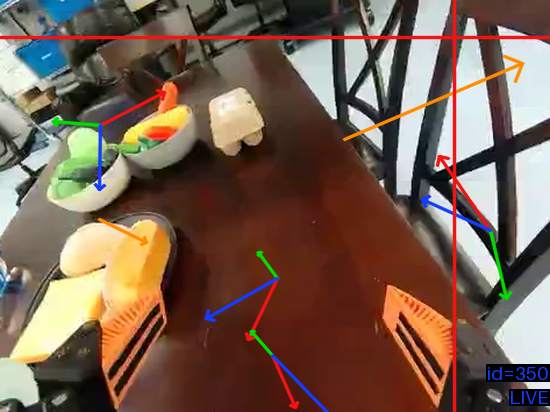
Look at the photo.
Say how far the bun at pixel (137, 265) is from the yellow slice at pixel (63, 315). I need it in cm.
around 12.0 centimeters
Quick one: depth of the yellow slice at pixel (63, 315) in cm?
around 34.5 centimeters
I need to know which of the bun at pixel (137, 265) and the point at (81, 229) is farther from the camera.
the point at (81, 229)
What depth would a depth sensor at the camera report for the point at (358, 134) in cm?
around 100.9 centimeters
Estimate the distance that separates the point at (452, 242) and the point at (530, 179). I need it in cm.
around 74.6 centimeters
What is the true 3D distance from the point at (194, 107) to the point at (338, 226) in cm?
around 60.1 centimeters
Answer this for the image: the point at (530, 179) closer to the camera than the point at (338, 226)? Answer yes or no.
no
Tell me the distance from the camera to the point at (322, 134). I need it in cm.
around 50.0 centimeters
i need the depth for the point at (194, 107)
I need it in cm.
around 78.2 centimeters
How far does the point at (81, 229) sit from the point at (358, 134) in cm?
around 88.1 centimeters
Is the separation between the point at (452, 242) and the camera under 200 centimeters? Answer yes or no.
yes
